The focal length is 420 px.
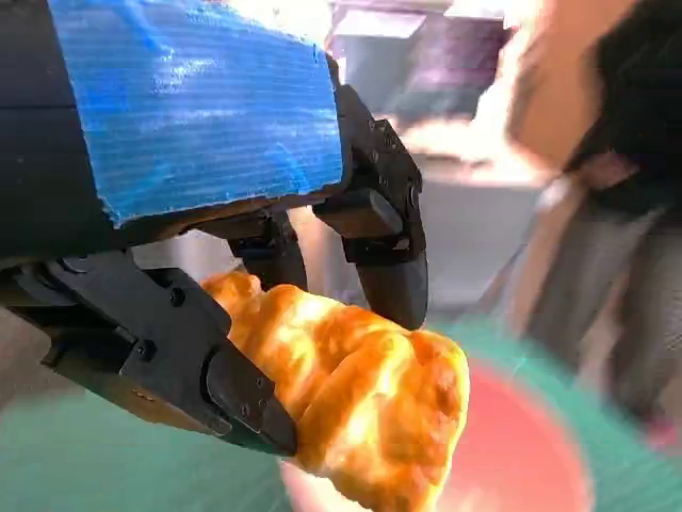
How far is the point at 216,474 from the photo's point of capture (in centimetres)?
34.4

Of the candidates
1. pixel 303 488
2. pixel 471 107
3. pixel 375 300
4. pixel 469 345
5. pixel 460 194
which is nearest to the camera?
pixel 375 300

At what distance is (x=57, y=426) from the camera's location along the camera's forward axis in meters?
0.371

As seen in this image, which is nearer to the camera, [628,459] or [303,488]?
[303,488]

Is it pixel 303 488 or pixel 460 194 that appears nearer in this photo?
pixel 303 488

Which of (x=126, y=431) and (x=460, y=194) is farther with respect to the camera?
(x=460, y=194)

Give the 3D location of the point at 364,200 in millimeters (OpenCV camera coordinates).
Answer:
(7, -16, 113)

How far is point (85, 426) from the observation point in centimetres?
37.5

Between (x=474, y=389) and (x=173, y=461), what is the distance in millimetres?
262

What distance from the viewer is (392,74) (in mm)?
1185

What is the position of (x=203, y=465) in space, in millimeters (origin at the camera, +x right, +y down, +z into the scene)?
(-115, 174, 350)

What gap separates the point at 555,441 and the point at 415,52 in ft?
3.684

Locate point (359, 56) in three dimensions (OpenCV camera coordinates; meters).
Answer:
(0.056, -0.563, 1.155)

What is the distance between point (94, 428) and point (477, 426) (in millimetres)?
338

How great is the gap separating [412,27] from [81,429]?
1.151 meters

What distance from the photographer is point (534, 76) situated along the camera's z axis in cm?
285.7

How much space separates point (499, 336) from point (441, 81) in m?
0.898

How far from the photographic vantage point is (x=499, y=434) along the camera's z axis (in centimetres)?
32.8

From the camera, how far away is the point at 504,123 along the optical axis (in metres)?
3.159

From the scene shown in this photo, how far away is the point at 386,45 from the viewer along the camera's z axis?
3.759 feet

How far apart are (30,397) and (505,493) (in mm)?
432

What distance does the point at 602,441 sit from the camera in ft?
1.322

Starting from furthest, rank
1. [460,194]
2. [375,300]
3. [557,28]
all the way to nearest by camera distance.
[557,28] → [460,194] → [375,300]
